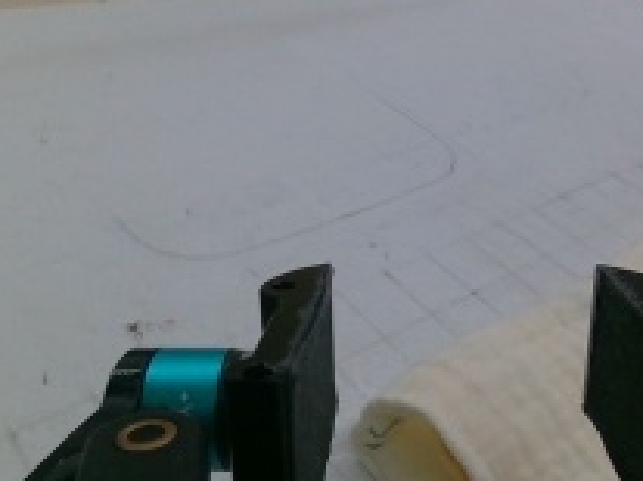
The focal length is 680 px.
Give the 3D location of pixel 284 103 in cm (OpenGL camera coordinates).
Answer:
(-1.6, 6.2, -31.9)

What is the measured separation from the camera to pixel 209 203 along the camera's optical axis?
25.2cm

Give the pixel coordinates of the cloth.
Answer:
(563, 442)

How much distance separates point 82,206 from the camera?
0.244 metres

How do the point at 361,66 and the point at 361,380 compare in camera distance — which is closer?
the point at 361,380

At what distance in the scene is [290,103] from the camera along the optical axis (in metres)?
0.320

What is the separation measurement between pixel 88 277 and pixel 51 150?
0.255 feet

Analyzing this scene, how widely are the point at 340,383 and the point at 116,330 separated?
0.065 meters

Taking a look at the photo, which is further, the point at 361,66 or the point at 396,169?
the point at 361,66

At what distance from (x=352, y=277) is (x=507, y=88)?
0.615 feet

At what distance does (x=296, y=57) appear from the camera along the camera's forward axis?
0.363 metres

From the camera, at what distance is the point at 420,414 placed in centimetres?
15.4

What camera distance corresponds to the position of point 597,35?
1.466 feet

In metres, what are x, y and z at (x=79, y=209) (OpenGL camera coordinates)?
(-0.082, 0.010, -0.242)

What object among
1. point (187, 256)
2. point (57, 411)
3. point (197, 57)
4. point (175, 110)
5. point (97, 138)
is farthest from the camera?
point (197, 57)

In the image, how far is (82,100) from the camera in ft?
0.998

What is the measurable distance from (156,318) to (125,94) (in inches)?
5.66

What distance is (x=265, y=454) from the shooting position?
2.88 inches
